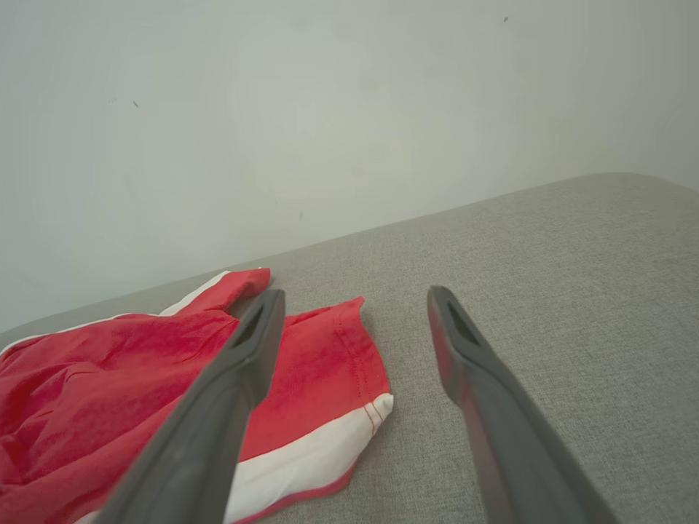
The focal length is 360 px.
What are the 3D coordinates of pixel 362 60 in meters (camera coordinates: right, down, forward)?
(0.022, -0.302, 0.553)

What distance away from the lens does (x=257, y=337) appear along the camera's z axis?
90 millimetres

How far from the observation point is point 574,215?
0.351 meters

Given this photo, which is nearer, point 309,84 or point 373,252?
point 373,252

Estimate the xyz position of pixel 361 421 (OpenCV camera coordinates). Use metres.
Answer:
(0.007, 0.087, 0.185)

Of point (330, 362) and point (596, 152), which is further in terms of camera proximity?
point (596, 152)

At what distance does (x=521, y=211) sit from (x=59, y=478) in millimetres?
454

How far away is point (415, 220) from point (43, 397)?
0.416 m

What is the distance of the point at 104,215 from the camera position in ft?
2.238

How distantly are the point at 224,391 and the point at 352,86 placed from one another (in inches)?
22.78

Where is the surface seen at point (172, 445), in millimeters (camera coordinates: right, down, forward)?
(-31, 33, 61)

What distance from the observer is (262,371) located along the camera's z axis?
0.086 meters

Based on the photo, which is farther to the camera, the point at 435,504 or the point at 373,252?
the point at 373,252

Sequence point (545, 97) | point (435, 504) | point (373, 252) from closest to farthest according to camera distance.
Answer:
point (435, 504) < point (373, 252) < point (545, 97)

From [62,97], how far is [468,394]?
0.780 meters

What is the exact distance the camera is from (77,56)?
0.576m

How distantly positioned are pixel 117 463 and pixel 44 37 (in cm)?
67.6

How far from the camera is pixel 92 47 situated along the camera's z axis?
570 mm

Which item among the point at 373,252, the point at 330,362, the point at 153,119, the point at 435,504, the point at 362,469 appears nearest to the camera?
the point at 435,504

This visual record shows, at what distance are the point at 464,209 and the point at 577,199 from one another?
129mm

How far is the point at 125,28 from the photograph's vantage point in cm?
55.7

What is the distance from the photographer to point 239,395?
7.7cm

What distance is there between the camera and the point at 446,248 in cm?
35.7
